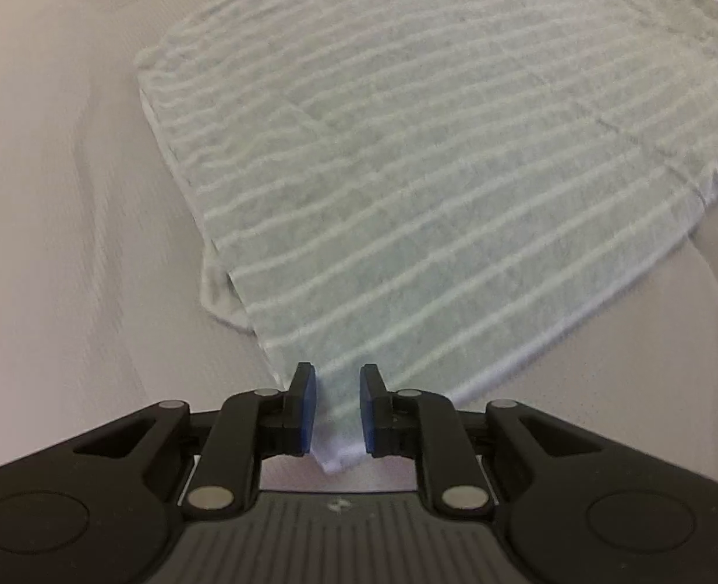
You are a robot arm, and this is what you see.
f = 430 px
Q1. For this image, is pixel <120, 517> less than 10cm away from the camera?
[A] No
[B] Yes
A1. [B]

Q2. What's the length of the vector from pixel <510, 266> to pixel <413, 146>?
[A] 13.4cm
[B] 2.2cm
[C] 4.0cm
[D] 7.3cm
A2. [D]

Q3. Looking at this photo, what's the depth of pixel <510, 266>?
[A] 17.9cm
[B] 32.9cm
A3. [A]

Q4. Has pixel <315, 57> got more than 10cm of space between it and the camera?
[A] Yes
[B] No
A4. [A]

